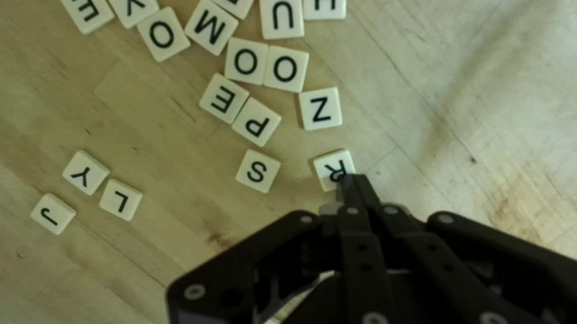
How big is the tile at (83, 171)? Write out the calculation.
Physical size ≈ 1.9 cm
Edge pixels: (70, 161), (100, 183)
Apparent size = √((100 − 70)² + (183 − 161)²) = 37 px
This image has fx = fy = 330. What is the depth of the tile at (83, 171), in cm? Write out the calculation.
Depth = focal length × physical size ÷ apparent size = 330 × 1.9 ÷ 37 = 16.9 cm
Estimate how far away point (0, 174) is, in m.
0.184
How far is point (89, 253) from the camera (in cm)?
19.8
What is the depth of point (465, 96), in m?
0.157
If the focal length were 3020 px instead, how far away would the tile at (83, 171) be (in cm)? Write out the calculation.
Depth = focal length × physical size ÷ apparent size = 3020 × 1.9 ÷ 37 = 155.1 cm
